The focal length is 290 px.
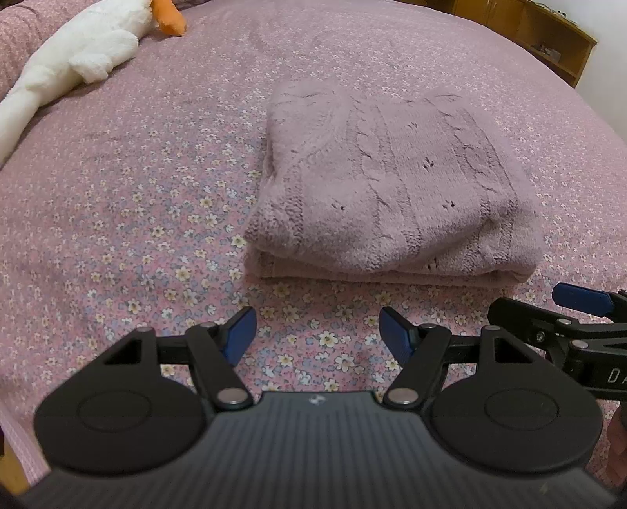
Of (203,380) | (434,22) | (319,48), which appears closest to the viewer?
(203,380)

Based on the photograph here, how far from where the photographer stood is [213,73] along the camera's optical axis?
1.281ft

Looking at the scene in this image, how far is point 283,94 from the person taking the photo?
0.731ft

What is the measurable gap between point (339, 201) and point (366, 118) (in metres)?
0.102

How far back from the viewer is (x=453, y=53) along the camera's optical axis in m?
0.554

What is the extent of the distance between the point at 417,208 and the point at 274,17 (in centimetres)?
80.1

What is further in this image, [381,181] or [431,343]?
[381,181]

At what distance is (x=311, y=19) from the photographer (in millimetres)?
626

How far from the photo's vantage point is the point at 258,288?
0.186 m

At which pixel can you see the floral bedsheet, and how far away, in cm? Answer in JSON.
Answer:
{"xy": [137, 204], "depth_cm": 22.0}

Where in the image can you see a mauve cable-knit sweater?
(392, 188)

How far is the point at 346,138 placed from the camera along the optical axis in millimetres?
189

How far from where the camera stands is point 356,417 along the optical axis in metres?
0.054

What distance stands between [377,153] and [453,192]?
0.057 meters

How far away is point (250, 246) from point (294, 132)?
0.275ft

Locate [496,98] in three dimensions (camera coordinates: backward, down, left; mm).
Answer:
(-412, -265, -325)

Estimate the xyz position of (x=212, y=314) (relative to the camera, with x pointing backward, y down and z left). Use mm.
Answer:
(-173, 46, 67)

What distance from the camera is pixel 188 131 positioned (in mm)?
287

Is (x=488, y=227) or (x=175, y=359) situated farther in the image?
(x=488, y=227)
